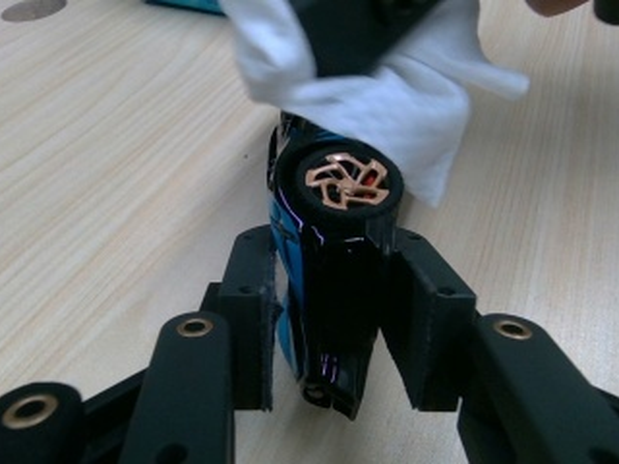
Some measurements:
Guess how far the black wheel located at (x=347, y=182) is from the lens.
About 3.2 in.
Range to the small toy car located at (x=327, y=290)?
Depth: 3.2 in.
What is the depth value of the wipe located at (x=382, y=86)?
Approximately 4.4 in.
